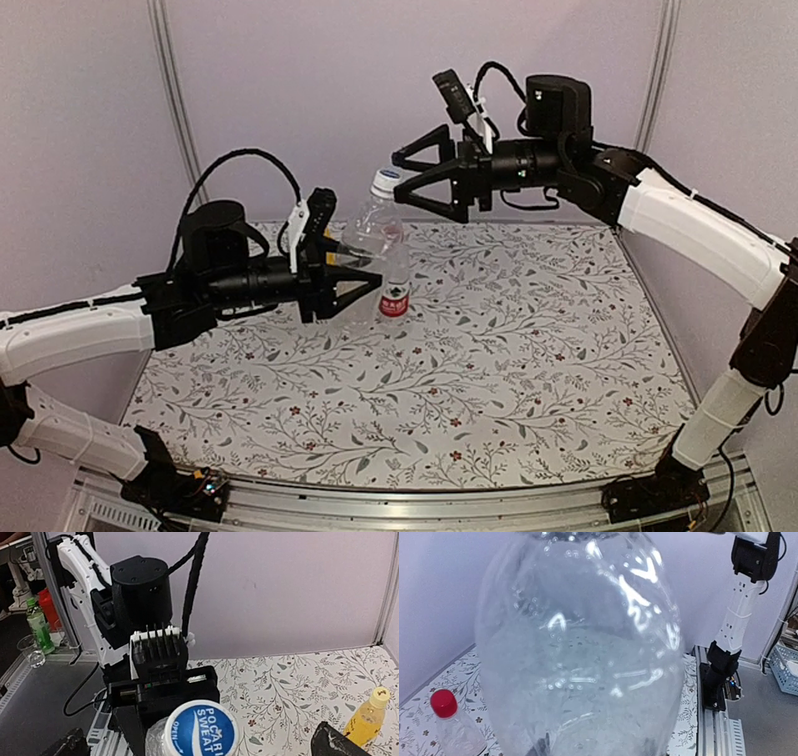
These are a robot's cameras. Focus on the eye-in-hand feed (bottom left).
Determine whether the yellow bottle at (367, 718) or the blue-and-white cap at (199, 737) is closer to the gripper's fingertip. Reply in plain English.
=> Pretty sure it's the blue-and-white cap.
